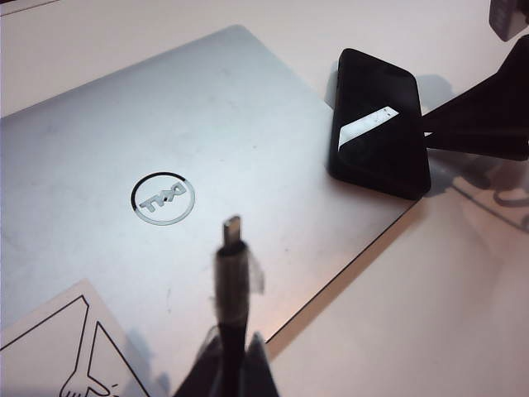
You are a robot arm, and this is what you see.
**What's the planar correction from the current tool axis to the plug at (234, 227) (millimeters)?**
Go 17 mm left and 57 mm down.

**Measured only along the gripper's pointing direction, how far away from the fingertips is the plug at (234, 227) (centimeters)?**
About 14.3 cm.

